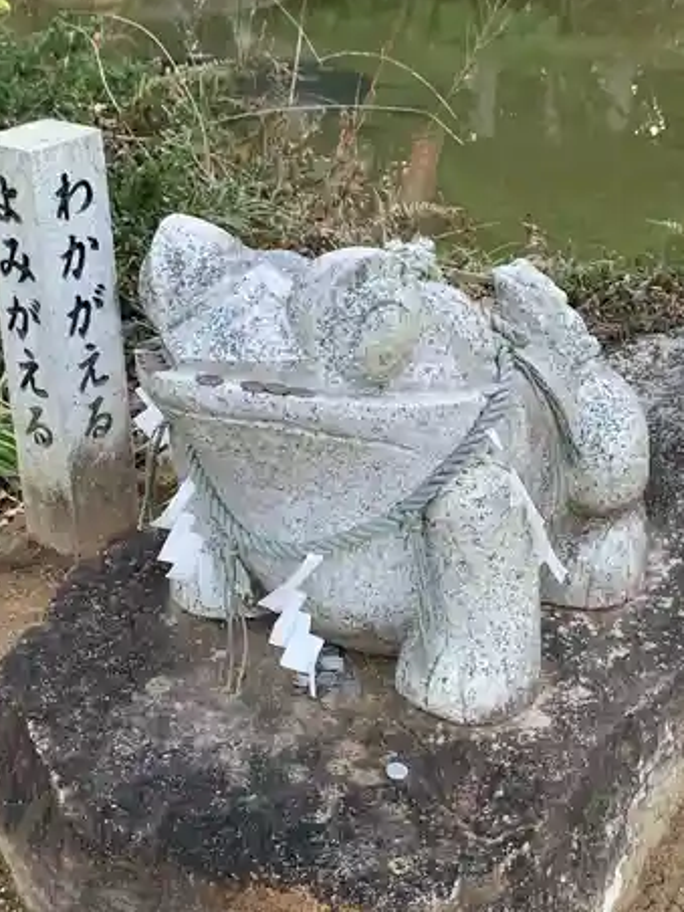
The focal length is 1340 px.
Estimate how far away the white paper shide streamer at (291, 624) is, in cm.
146.1
